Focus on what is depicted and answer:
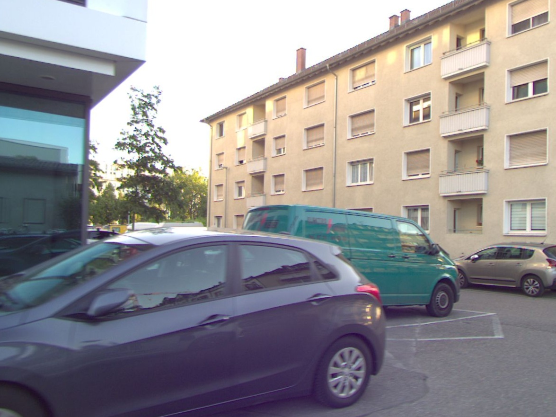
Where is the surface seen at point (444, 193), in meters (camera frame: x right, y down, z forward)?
(7.96, -0.68, 22.29)

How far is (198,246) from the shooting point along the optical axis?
11.3ft

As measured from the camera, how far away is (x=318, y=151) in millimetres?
30737

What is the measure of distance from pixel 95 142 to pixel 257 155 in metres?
12.3

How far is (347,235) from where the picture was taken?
317 inches

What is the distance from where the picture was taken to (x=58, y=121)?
22.8 ft

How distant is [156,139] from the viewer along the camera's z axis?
74.4 ft

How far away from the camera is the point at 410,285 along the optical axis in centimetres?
874

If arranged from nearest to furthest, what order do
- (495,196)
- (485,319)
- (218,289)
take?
(218,289) < (485,319) < (495,196)

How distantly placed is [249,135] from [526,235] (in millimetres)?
23187

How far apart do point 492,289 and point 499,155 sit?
6.99 m

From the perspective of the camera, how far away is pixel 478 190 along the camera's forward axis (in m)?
20.8

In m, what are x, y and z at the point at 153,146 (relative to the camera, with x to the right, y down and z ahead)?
(-6.28, -2.96, 23.64)

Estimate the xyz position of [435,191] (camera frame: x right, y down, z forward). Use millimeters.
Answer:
(7752, -767, 22947)

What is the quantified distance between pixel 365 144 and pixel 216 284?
965 inches

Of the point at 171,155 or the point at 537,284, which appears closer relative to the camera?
the point at 537,284

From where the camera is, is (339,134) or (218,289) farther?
(339,134)

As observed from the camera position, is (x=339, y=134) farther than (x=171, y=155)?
Yes

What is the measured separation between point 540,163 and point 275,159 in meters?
19.2

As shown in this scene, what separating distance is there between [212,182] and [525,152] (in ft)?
93.8

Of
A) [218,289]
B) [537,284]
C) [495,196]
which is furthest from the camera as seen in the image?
[495,196]

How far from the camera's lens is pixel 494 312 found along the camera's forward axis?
32.4 feet

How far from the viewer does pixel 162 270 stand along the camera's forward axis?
179 inches
